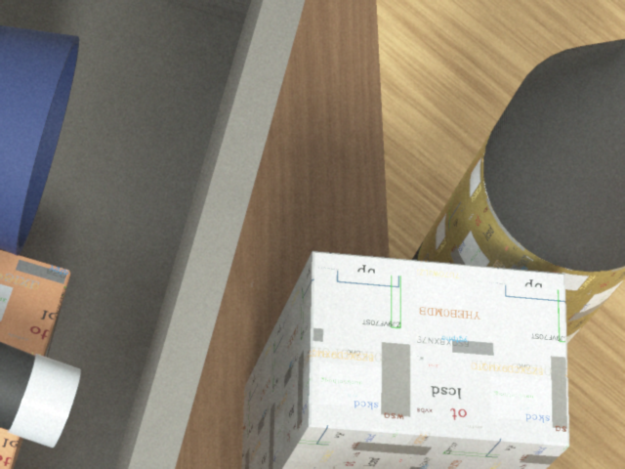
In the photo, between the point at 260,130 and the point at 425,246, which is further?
the point at 425,246

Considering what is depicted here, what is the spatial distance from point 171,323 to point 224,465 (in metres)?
0.226

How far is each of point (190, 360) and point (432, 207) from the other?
30.1 cm

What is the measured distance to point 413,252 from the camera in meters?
0.952

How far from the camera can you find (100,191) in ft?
3.058

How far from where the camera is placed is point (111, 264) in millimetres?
920

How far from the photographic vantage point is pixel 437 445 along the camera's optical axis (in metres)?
0.761

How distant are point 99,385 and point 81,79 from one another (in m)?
0.142

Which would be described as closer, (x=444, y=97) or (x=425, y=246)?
(x=425, y=246)

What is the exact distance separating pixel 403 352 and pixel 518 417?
0.047 m

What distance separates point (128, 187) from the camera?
935mm

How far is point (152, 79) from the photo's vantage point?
0.957 metres

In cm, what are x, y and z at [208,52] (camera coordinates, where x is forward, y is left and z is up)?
(96.7, 4.7, 8.2)

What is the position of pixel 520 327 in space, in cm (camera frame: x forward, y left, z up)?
(77.2, -7.5, -3.4)

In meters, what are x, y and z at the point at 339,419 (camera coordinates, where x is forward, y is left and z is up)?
(0.746, -0.009, -0.064)

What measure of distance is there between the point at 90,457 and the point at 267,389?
8.9cm

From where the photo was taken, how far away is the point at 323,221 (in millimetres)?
950

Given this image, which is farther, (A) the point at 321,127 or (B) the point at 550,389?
(A) the point at 321,127

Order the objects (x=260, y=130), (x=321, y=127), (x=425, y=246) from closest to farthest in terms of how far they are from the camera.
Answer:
(x=260, y=130), (x=425, y=246), (x=321, y=127)

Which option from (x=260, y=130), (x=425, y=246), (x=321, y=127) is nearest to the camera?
(x=260, y=130)

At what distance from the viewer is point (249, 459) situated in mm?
879

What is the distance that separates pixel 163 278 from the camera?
92.2 cm

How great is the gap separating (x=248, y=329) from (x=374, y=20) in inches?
6.54
